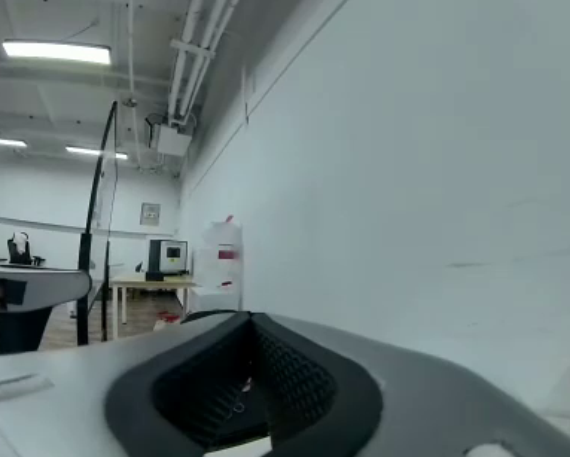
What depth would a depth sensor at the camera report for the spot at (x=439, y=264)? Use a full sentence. The depth of the spot at (x=439, y=264) is 0.50 m.
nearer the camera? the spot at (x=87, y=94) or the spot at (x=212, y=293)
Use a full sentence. Out of the spot at (x=87, y=94) and the spot at (x=212, y=293), closest to the camera is the spot at (x=212, y=293).
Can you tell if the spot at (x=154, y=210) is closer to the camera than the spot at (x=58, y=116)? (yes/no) no
